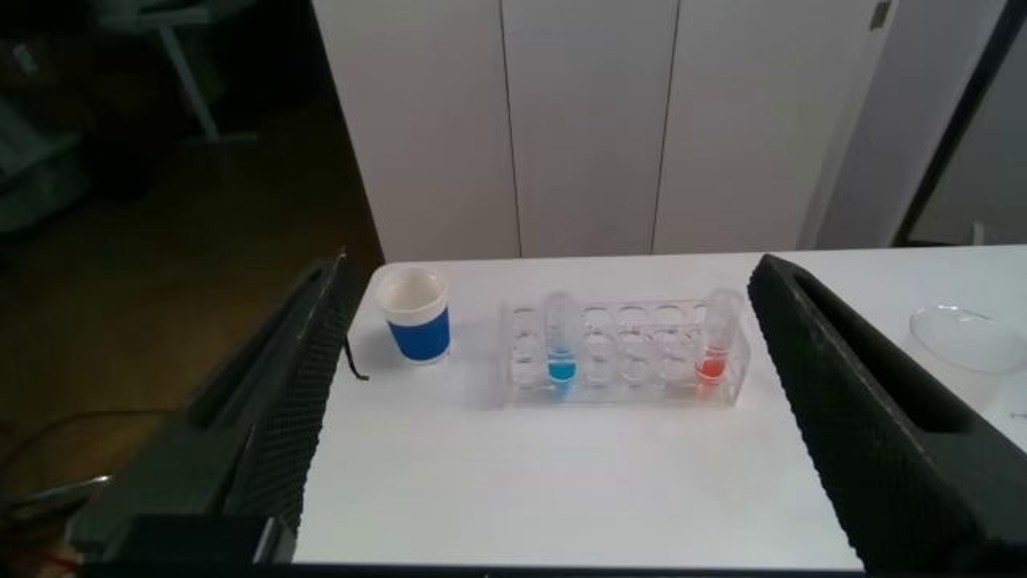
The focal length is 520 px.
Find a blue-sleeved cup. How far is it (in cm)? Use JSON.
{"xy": [414, 288], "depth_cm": 56.7}
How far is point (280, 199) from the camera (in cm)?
249.9
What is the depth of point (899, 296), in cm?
60.3
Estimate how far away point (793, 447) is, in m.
0.47
